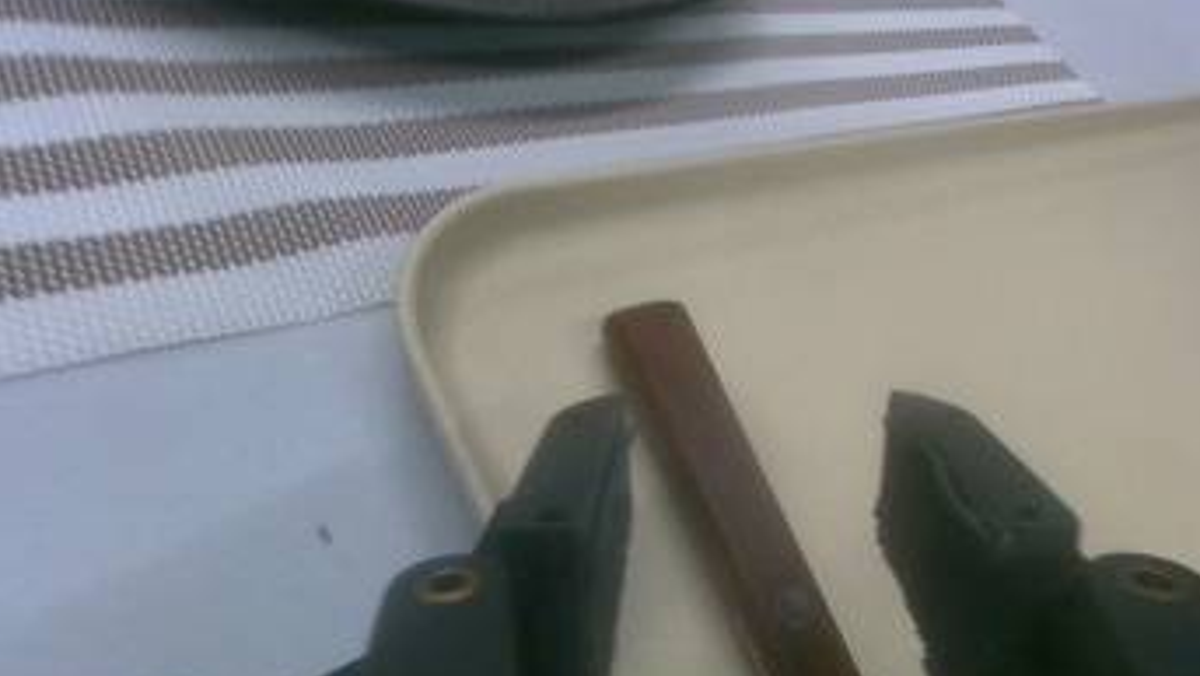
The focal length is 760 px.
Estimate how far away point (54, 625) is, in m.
0.097
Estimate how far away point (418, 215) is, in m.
0.153
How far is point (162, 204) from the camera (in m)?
0.136
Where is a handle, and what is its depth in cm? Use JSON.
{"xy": [729, 499], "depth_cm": 12.7}
